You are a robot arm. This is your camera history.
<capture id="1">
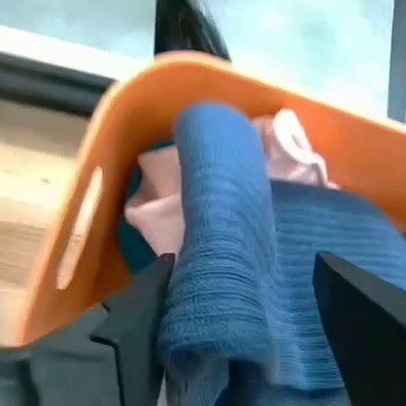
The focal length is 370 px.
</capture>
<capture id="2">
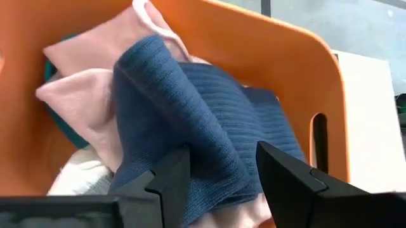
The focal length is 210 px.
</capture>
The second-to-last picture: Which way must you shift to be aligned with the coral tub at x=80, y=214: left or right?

left

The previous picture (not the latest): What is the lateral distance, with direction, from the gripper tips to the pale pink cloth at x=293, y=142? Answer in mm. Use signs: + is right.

+20

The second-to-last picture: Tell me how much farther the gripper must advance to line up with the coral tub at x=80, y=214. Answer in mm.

28

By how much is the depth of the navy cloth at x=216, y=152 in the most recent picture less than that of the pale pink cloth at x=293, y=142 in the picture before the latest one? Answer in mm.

48

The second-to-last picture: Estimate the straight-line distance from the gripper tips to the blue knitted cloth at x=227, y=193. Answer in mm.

23

